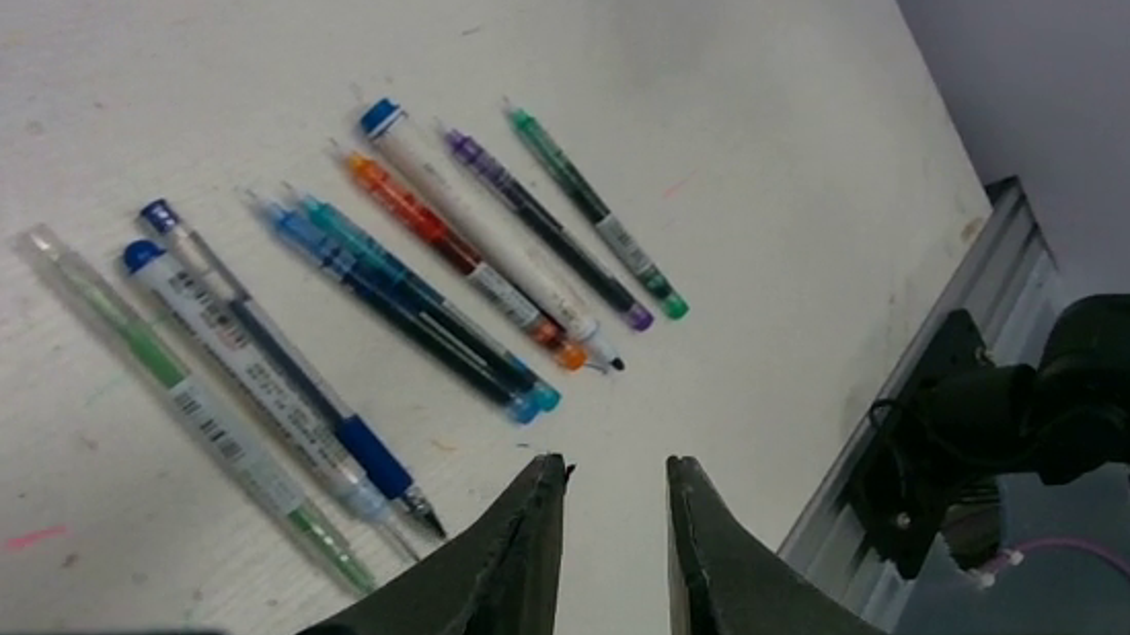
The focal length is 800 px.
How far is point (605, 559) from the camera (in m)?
0.32
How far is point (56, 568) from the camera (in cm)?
19.9
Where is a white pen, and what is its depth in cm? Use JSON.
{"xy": [463, 202], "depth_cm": 29.1}
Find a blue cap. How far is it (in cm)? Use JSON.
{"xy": [144, 251], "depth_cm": 21.9}
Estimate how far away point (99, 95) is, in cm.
22.7
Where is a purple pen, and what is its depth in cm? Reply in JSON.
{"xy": [467, 151], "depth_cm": 30.3}
